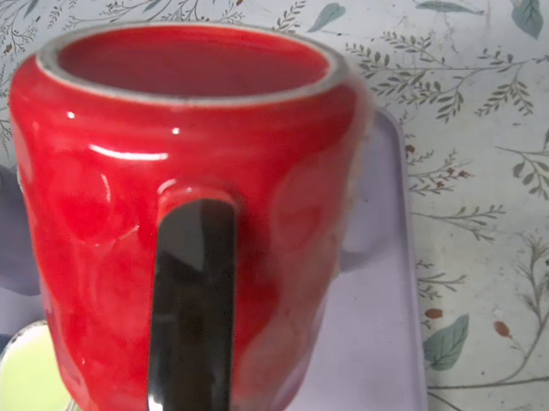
<question>Which one is farther, camera-wise: the point at [74, 227] or the point at [502, 99]? Answer in a sentence.</question>
<answer>The point at [502, 99] lies farther out.</answer>
<question>Tell me how far into the scene the point at [19, 278] sits, measured from the camera. I need it in centimeters. A rough figure will do. Tell me briefly.</question>
<answer>29 centimetres or so.</answer>
<question>Which sits closer to the camera, the point at [106, 128] or the point at [20, 254], in this frame? Answer in a sentence.</question>
<answer>The point at [106, 128] is closer.</answer>
<question>In the actual world, the point at [502, 99] is how far from the point at [19, 278] in centimeters? A rough figure will do. Answer in a sentence.</question>
<answer>The distance is about 36 centimetres.</answer>
<question>What's the distance between the point at [74, 227] and the point at [335, 385] in centimeters? A rough figure will do. Answer in a sentence.</question>
<answer>My estimate is 21 centimetres.</answer>
<question>Tell me the distance between the point at [106, 128] and the point at [20, 254]. I need it in centimeters. A rough figure will do. Tell me briefly.</question>
<answer>Looks like 27 centimetres.</answer>
<question>Relative to the camera, is the point at [335, 385] nearer than the point at [176, 105]? Reply YES or NO.</question>
<answer>NO.</answer>
